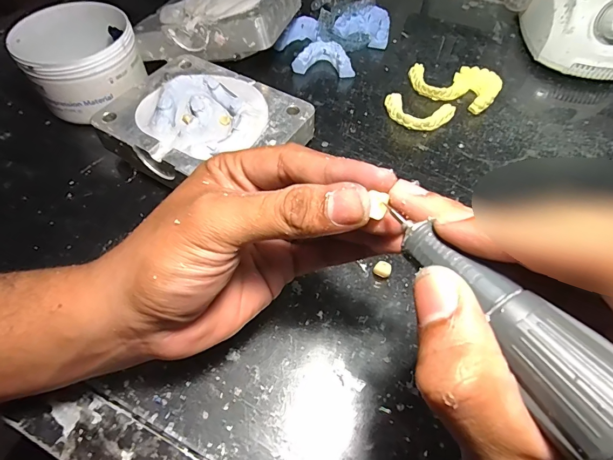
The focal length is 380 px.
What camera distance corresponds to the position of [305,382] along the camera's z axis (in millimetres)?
220

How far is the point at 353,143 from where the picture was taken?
0.330 meters

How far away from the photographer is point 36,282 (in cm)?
17.1

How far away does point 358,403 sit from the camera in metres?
0.214

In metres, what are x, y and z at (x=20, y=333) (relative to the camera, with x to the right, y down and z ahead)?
(-0.122, 0.044, 0.163)

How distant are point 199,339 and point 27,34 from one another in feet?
1.033

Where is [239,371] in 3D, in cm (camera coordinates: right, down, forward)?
(-3.9, 8.2, 22.2)

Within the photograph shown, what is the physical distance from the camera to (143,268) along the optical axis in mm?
155

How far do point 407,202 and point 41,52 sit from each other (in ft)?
1.188

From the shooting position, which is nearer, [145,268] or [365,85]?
[145,268]

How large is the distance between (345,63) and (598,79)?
0.803ft

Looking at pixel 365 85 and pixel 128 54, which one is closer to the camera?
pixel 128 54

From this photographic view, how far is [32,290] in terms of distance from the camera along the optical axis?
0.168 meters

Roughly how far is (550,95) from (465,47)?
0.103m

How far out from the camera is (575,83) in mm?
379

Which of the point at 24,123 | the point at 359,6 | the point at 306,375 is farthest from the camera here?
the point at 359,6

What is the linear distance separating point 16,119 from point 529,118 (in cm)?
46.5

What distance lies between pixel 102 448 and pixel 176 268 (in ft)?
0.407

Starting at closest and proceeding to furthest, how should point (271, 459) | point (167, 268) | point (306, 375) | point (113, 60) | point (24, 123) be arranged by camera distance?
1. point (167, 268)
2. point (271, 459)
3. point (306, 375)
4. point (113, 60)
5. point (24, 123)

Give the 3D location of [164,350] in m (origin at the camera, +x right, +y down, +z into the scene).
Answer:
(-0.066, 0.056, 0.177)

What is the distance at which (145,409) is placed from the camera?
21.2 cm

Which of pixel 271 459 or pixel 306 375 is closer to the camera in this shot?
pixel 271 459

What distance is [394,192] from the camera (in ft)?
0.465
